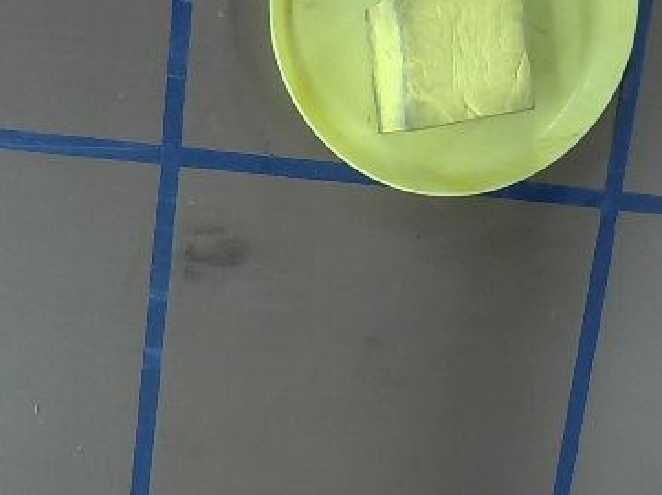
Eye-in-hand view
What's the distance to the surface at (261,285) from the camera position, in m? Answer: approx. 0.446 meters
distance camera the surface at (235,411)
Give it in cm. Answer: approx. 45.1 centimeters
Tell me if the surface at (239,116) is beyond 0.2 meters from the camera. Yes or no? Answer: yes
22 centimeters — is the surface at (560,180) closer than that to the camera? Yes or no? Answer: no
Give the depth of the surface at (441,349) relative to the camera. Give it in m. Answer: approx. 0.466 meters
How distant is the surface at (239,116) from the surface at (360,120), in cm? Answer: approx. 6.2 centimeters
